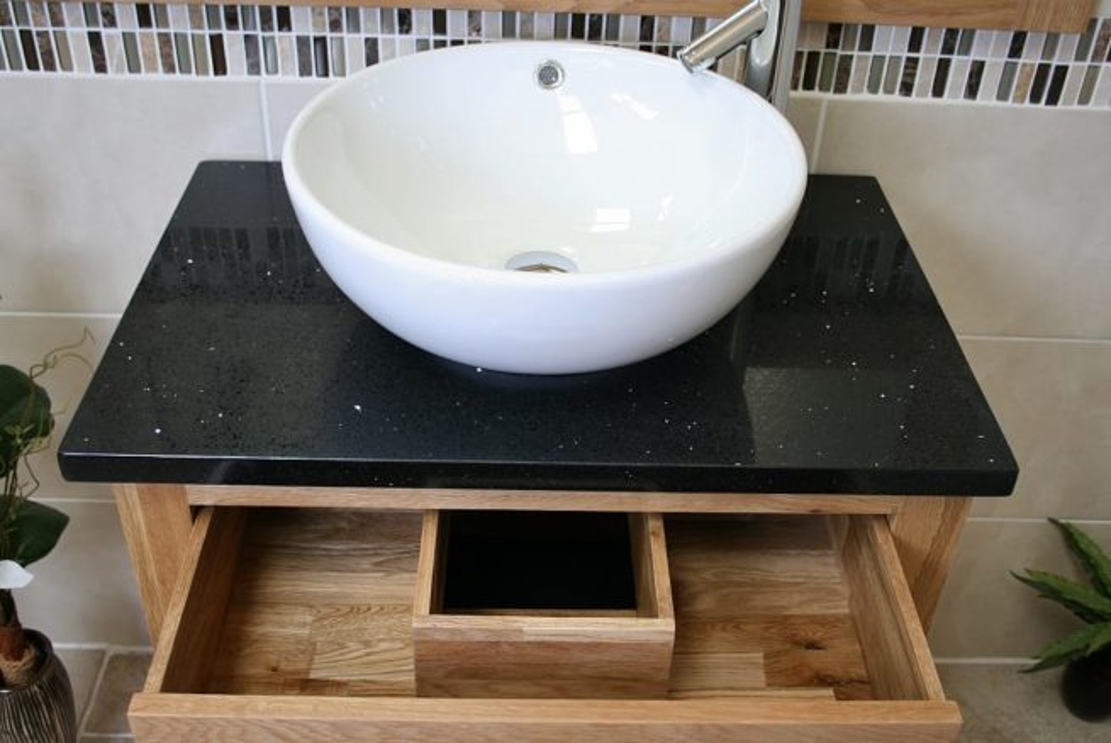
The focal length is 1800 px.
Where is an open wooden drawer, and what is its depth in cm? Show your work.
Pixel: (355, 657)
Opposite edges: (158, 643), (925, 643)
Size in pixels = 925 - 158 = 767 px
Real size ~ 57.7 cm
Distance = focal length * real size / size in pixels = 1800 * 57.7 / 767 = 135.4 cm
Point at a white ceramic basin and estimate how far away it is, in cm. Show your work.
Pixel: (541, 201)
Opposite edges: (292, 190), (796, 211)
Size in pixels = sqrt((796 - 292)**2 + (211 - 190)**2) = 504 px
Real size ~ 40.6 cm
Distance = focal length * real size / size in pixels = 1800 * 40.6 / 504 = 145.0 cm
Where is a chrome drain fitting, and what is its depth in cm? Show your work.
Pixel: (541, 263)
Opposite edges: (506, 262), (577, 267)
Size in pixels = sqrt((577 - 506)**2 + (267 - 262)**2) = 71 px
Real size ~ 5.8 cm
Distance = focal length * real size / size in pixels = 1800 * 5.8 / 71 = 147.0 cm
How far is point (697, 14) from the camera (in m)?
1.50
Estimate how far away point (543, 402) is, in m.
1.29
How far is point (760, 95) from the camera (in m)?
1.46
